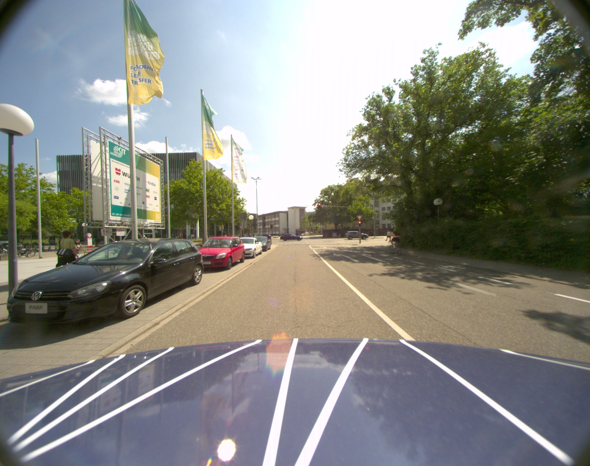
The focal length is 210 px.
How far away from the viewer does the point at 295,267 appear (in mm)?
10419

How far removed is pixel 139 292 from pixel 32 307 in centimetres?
134

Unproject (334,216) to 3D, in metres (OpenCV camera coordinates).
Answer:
(10.69, -5.39, 58.27)

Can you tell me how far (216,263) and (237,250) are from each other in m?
1.96

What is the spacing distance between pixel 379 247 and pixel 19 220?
32832mm

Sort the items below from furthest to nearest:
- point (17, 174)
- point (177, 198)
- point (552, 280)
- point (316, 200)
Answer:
point (316, 200) → point (17, 174) → point (177, 198) → point (552, 280)

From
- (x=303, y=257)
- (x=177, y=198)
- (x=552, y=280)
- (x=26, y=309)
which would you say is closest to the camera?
(x=26, y=309)

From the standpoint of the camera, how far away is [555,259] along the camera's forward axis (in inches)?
309

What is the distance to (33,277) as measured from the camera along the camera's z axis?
30.5 feet

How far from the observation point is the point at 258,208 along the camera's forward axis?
47.9 metres

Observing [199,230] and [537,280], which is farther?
[199,230]

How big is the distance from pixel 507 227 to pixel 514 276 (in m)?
3.44

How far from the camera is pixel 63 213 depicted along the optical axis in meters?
31.7

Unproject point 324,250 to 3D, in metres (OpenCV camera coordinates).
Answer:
(2.67, 1.42, 19.80)

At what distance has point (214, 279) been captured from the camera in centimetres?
794

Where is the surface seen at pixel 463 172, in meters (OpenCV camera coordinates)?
(11.29, -4.22, 13.98)

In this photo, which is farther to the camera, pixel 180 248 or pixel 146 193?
pixel 146 193

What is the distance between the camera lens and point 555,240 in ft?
25.4

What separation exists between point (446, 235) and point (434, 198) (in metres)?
5.19

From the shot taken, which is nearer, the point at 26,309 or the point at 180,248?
the point at 26,309

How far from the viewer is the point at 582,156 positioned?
6634 millimetres

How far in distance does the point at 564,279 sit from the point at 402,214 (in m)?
12.5

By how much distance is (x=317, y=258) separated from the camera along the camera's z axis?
1360cm
